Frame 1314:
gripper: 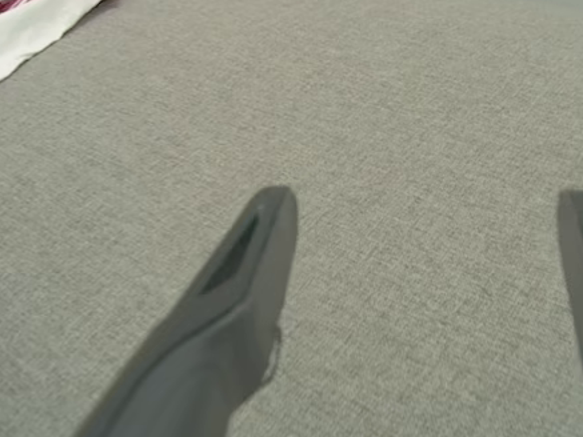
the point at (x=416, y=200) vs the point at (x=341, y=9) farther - The point at (x=341, y=9).
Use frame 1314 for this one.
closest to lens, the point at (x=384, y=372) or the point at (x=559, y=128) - The point at (x=384, y=372).
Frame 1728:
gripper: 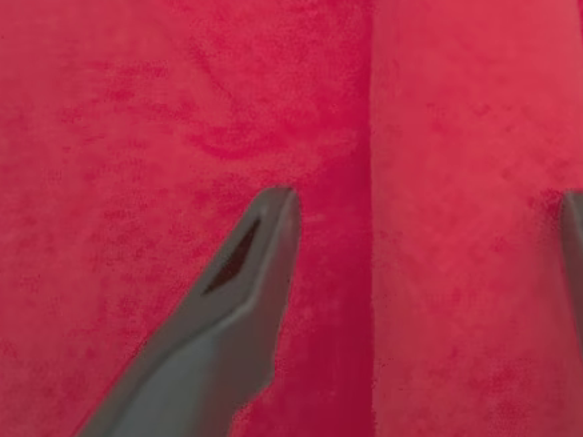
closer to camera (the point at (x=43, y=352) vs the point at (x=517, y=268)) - The point at (x=517, y=268).
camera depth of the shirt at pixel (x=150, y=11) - 5.8 inches.
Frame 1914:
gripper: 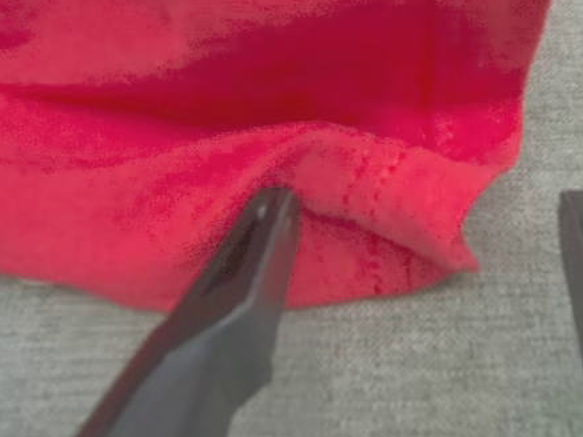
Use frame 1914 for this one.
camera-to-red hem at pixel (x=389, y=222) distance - 4.1 inches.
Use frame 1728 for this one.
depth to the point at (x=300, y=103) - 5.4 inches.
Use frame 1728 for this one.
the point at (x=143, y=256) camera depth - 5.1 inches.
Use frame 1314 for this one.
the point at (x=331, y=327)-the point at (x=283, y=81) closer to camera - The point at (x=331, y=327).
